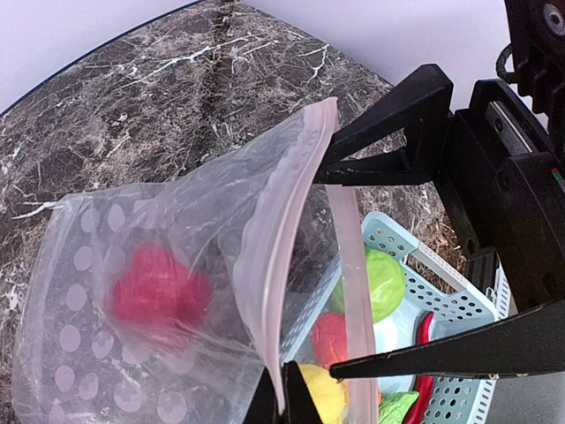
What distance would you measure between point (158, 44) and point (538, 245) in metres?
0.563

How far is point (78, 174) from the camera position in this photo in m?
0.305

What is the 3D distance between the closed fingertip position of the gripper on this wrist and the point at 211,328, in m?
0.174

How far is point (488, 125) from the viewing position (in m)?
0.108

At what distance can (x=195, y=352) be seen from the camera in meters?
0.245

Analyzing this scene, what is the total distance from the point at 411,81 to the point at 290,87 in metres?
0.392

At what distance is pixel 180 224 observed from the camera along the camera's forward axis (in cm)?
28.7

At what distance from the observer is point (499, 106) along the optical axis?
100 mm

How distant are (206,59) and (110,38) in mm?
204

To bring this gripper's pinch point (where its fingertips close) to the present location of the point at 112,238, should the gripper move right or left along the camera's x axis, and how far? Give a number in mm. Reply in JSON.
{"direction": "left", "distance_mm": 169}

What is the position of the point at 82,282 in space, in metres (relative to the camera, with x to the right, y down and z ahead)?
(-0.193, 0.069, 0.256)

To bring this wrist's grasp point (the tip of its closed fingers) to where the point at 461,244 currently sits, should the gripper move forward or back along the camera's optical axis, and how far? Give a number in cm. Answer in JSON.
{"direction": "forward", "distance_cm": 3.7}

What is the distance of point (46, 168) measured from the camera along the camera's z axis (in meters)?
0.295

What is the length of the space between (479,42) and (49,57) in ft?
2.624

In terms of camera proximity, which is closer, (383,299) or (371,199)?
(383,299)

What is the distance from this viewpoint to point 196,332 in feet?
0.818

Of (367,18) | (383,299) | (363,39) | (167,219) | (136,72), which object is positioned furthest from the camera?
(363,39)

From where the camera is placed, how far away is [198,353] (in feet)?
0.801

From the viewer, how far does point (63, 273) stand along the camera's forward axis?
0.829 ft

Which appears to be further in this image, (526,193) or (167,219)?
(167,219)

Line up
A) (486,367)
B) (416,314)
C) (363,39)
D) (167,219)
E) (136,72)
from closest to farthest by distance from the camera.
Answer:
(486,367) < (167,219) < (416,314) < (136,72) < (363,39)

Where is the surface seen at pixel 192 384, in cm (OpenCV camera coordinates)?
(-7.5, 15.4, 23.6)

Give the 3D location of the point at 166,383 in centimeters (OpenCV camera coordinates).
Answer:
(-9.9, 15.6, 23.5)

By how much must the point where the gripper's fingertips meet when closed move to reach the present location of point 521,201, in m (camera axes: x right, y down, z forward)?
(0.081, -0.058, -0.014)

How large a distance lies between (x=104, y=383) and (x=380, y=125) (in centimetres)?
29.8

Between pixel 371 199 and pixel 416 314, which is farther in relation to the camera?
pixel 371 199

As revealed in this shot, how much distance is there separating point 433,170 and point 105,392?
0.315 meters
